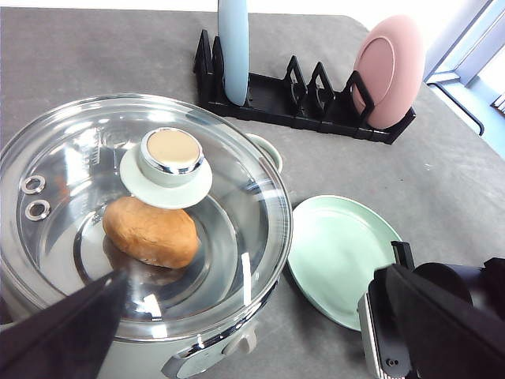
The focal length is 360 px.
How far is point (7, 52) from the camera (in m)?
0.536
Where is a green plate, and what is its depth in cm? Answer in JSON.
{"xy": [342, 240], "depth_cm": 53.9}
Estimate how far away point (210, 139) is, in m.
0.388
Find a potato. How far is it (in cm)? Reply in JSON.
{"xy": [156, 236], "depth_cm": 32.6}
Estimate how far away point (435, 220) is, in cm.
64.4
